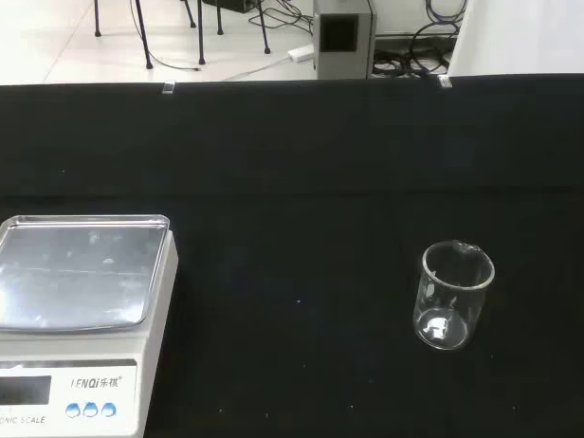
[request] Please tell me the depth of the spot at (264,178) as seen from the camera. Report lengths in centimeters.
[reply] 83.1 centimeters.
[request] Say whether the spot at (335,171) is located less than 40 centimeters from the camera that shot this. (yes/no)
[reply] No.
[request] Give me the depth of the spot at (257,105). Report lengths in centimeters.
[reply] 98.6 centimeters.
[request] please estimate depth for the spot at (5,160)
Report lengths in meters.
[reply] 0.863 meters.
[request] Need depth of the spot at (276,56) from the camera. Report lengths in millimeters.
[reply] 2841 millimeters.
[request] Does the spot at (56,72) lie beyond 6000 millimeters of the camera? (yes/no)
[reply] No.
